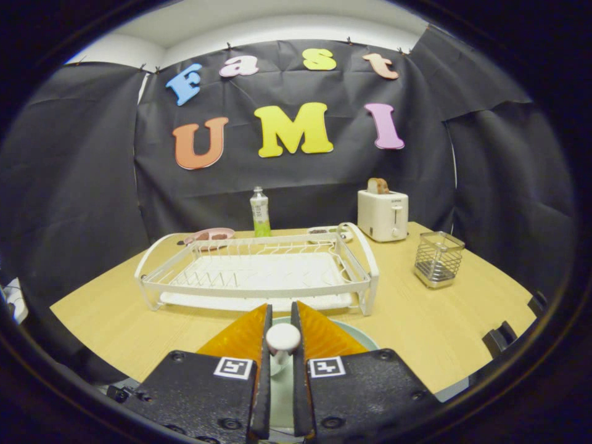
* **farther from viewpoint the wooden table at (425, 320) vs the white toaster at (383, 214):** white toaster
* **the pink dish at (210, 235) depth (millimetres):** 777
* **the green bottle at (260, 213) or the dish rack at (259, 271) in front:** dish rack
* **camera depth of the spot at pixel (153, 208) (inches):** 35
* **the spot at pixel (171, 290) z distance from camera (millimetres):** 266
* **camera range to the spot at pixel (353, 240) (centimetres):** 66
